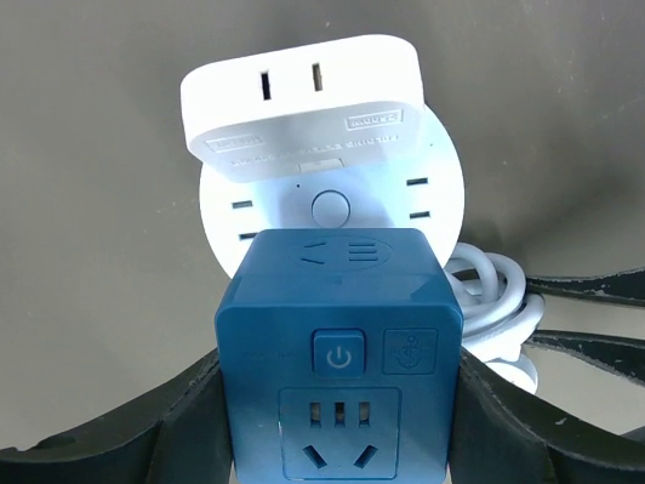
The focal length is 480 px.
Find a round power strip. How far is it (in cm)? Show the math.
Location: (405, 193)
Edges: (211, 245), (462, 179)
Apparent size = sqrt((462 - 211)^2 + (245 - 179)^2) = 260 px
Physical size: about 9.8 cm
Distance from the camera = focal length * physical size / apparent size = 480 * 9.8 / 260 = 18.1 cm
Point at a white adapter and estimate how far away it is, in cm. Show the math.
Location: (337, 103)
Edges: (185, 126), (422, 92)
Apparent size = sqrt((422 - 185)^2 + (126 - 92)^2) = 239 px
Physical size: about 6.2 cm
Distance from the camera = focal length * physical size / apparent size = 480 * 6.2 / 239 = 12.5 cm
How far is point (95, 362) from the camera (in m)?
0.250
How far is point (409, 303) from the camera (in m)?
0.108
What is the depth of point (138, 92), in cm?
18.8
